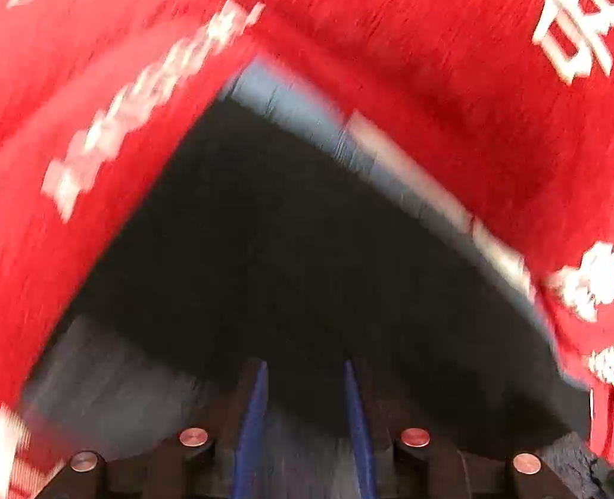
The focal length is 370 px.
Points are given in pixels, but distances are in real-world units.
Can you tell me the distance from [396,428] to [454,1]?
14.83 inches

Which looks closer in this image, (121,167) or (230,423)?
(230,423)

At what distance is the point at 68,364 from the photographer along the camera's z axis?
0.16 meters

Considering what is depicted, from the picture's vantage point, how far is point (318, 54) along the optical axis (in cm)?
36.0

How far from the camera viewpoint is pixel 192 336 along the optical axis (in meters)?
0.20

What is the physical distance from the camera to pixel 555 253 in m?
0.45

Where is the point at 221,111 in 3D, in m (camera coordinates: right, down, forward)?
(-0.066, -0.108, 0.267)

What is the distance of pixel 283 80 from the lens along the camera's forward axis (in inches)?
12.10

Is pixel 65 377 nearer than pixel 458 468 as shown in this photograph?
No

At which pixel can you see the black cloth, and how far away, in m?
(305, 253), 0.259 m

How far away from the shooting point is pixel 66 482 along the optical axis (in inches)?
2.15

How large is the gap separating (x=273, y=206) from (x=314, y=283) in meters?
0.06

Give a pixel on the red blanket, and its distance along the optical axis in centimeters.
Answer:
(424,14), 29.7 centimeters

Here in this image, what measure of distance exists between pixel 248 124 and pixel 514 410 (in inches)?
15.94

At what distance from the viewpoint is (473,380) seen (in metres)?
0.32

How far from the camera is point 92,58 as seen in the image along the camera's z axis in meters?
0.23

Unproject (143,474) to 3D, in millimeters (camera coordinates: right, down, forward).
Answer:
(-37, 51, 66)

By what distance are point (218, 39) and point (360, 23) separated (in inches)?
5.63

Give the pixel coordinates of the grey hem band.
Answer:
(127, 390)

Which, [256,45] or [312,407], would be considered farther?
[256,45]
